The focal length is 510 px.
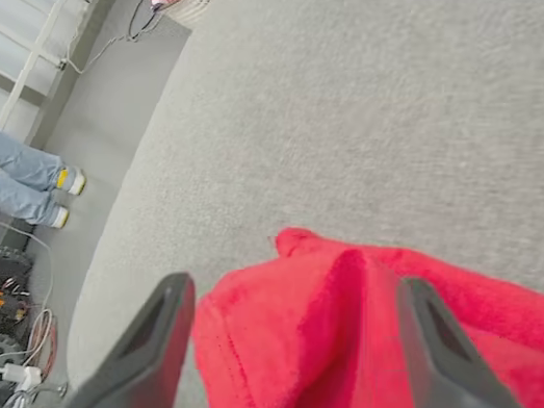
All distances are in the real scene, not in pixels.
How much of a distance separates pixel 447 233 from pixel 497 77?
7.2 cm

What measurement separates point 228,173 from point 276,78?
76mm

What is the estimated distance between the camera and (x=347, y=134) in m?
0.28

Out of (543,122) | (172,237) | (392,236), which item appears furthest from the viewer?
(172,237)

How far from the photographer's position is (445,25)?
0.26 m

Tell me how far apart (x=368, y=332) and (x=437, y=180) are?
0.09 m

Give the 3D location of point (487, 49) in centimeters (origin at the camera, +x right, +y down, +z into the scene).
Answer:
(9.7, -6.9, 23.3)

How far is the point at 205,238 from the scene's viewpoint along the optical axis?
1.217ft

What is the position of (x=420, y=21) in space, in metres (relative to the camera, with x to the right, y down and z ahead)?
(0.079, -0.097, 0.278)

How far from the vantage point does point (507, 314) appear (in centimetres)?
16.4

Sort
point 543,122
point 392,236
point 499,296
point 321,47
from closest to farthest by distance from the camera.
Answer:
point 499,296, point 543,122, point 392,236, point 321,47

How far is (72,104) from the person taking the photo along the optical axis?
3.43 m

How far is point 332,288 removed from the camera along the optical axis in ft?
0.57

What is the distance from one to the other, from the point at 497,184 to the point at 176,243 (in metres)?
0.27

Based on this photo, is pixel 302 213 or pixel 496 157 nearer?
pixel 496 157

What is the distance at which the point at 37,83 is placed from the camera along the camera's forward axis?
3.30m

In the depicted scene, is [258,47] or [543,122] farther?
[258,47]

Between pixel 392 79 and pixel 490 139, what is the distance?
0.08 m

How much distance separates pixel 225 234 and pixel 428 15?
0.598 ft

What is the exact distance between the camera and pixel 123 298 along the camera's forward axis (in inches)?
17.71

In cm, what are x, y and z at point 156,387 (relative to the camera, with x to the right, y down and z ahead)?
(-1.9, 3.0, 8.2)

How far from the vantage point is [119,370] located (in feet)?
0.26

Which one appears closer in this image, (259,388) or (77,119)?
(259,388)
